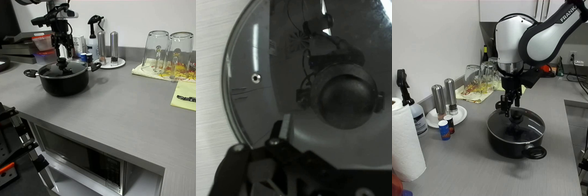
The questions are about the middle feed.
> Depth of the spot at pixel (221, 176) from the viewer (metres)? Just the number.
0.091
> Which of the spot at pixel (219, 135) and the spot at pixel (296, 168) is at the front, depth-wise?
spot at pixel (296, 168)
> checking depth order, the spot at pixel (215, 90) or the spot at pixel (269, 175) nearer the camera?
spot at pixel (269, 175)
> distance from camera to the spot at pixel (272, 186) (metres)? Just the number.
0.116
